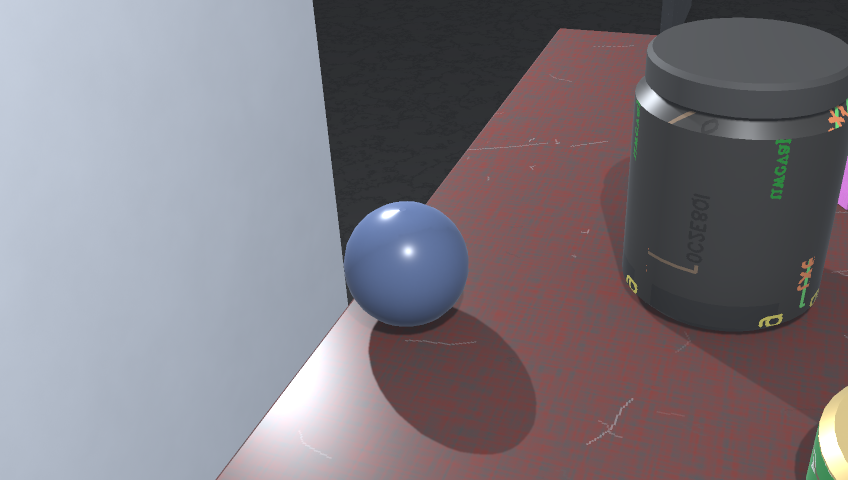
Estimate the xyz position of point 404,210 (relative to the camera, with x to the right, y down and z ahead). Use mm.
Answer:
(-8, -12, 384)

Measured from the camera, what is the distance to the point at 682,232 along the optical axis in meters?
0.370

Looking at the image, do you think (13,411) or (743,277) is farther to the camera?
(13,411)

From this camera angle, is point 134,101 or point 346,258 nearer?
point 346,258

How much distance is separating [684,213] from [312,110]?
1.785ft

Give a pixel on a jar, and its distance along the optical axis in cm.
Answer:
(735, 170), 34.5 cm

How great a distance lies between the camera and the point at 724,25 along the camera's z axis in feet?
1.269

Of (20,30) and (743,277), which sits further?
(20,30)

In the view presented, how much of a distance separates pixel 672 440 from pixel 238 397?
538 mm

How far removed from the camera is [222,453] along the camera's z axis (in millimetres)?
793

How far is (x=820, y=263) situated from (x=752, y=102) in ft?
0.296

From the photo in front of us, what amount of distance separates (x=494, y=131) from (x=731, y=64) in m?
0.239

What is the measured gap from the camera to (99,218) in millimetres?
598

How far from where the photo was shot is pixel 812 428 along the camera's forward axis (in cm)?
33.9

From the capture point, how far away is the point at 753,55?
356 millimetres

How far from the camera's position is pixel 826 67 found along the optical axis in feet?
1.120

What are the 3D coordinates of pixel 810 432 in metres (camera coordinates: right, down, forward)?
(0.144, 0.072, 0.337)

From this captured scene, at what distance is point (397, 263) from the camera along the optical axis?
37.1cm
